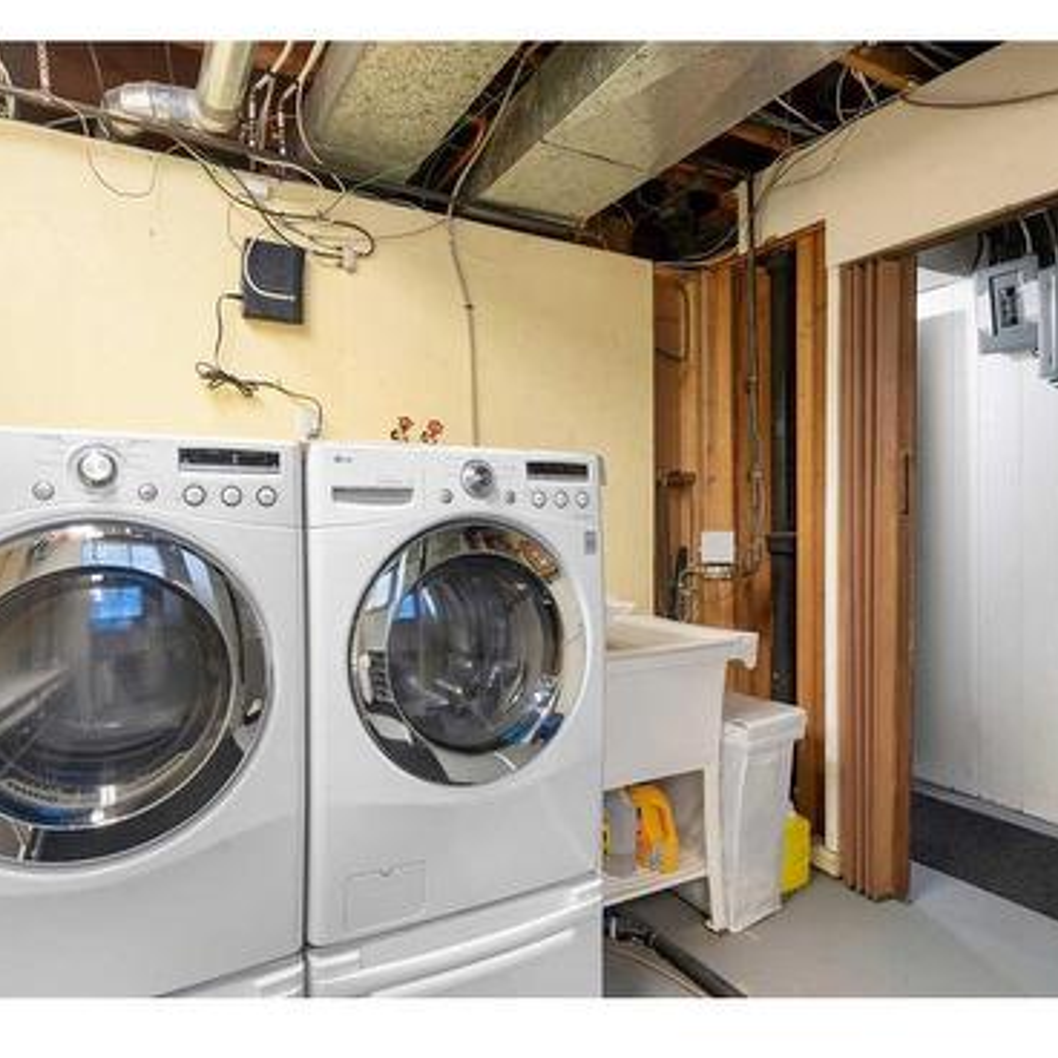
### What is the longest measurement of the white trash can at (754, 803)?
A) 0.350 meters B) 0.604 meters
B

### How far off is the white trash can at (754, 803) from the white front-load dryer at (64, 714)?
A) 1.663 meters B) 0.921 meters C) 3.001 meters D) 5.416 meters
A

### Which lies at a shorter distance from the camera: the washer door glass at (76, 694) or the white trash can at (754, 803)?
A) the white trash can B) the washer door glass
B

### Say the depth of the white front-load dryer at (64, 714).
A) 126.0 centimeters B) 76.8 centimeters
A

